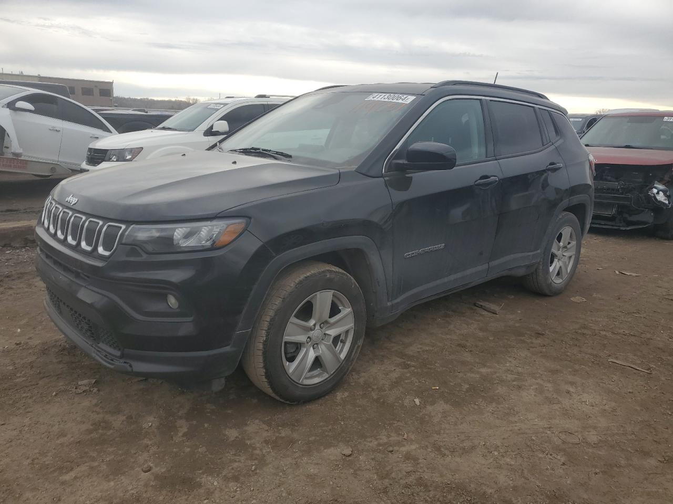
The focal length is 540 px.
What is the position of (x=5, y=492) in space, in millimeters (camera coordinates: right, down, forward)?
(-1433, 1044, 2318)

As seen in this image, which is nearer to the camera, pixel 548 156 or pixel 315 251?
pixel 315 251

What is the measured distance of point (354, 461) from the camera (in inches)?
102

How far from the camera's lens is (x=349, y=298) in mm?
3080

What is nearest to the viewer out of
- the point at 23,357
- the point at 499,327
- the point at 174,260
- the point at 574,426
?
the point at 174,260

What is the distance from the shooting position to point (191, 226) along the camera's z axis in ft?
8.23

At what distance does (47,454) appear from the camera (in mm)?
2570

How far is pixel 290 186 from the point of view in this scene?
2.86 metres

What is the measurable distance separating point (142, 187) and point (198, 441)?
1343 millimetres

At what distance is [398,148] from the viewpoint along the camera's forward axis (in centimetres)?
335

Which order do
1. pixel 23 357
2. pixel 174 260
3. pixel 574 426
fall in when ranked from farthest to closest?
pixel 23 357 → pixel 574 426 → pixel 174 260

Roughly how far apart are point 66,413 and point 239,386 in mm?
942

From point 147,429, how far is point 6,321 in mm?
1997

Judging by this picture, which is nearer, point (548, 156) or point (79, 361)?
point (79, 361)

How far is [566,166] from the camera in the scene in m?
4.75

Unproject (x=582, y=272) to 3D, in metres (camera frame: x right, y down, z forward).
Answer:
(2.79, 0.23, 6.07)

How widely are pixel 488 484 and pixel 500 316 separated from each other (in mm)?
2307

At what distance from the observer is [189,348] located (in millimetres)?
2553

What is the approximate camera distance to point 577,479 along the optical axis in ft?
8.25

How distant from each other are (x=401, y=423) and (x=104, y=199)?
1951 millimetres

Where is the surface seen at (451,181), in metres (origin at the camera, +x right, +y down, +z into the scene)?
(0.78, -0.48, 3.62)

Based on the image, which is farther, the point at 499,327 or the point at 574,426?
the point at 499,327

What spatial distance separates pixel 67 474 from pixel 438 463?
173cm
